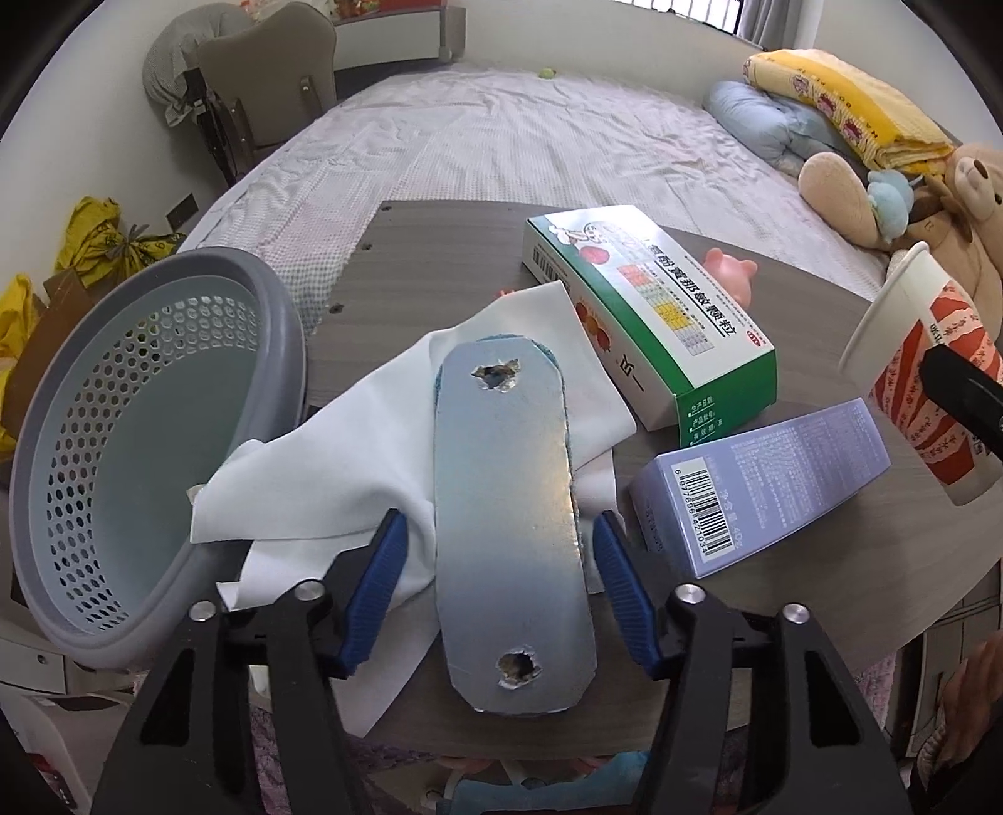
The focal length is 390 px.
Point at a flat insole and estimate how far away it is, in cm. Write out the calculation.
Pixel: (508, 501)
Edge pixels: (437, 535), (576, 517)
Apparent span = √((576 - 437)² + (535 - 517)²) = 140 px
True span ≈ 4.3 cm
Distance from the camera = focal length · true span / apparent span = 390 · 4.3 / 140 = 12.0 cm
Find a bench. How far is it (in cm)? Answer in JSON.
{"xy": [401, 251], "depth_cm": 21.4}
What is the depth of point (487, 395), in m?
0.14
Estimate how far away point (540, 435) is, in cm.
12.7
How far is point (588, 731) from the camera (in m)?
0.10
